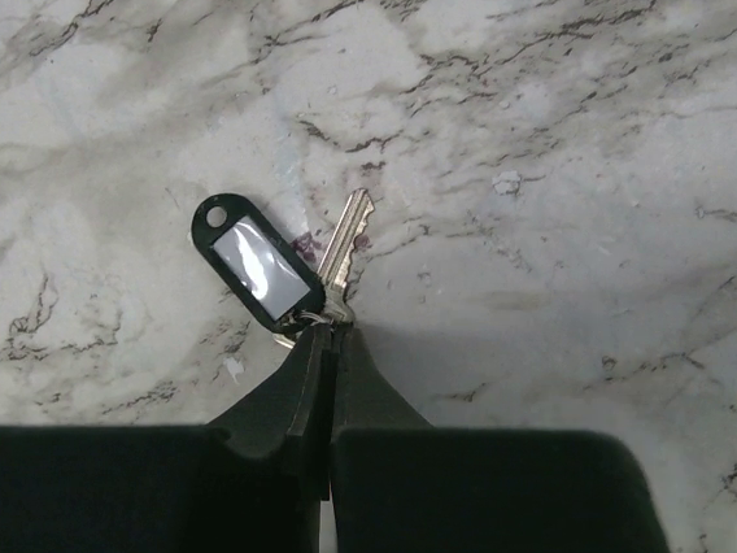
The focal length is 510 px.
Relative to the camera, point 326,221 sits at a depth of 15.3 centimetres.
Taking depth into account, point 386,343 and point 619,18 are 10.8 centimetres apart.
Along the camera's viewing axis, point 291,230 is 15.6 centimetres out.
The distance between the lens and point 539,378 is 14.4 centimetres.
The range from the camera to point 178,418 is 16.9 centimetres.
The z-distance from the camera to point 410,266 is 14.9 centimetres.
